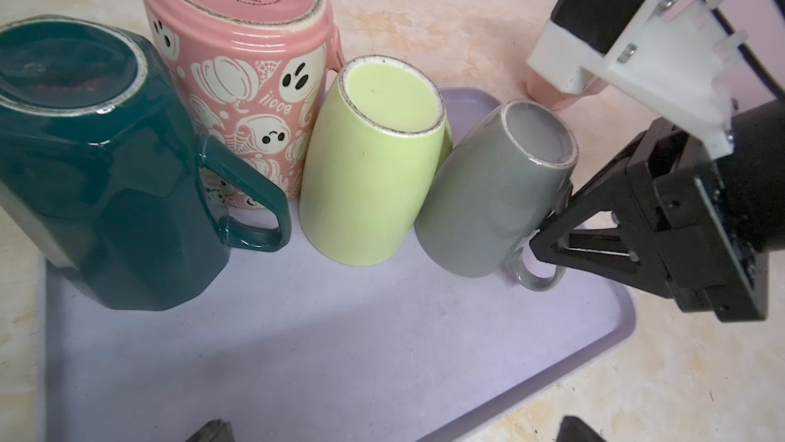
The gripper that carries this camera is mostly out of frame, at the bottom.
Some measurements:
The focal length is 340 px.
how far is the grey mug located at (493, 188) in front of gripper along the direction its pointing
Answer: The grey mug located at (493, 188): 12.9 cm.
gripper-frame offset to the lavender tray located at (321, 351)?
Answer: You'd move 4.1 cm left, 5.5 cm down and 9.2 cm forward.
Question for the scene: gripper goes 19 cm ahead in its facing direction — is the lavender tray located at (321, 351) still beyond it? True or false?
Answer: false
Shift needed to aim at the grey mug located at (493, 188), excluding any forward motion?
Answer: That's 6.0 cm right and 2.7 cm up.
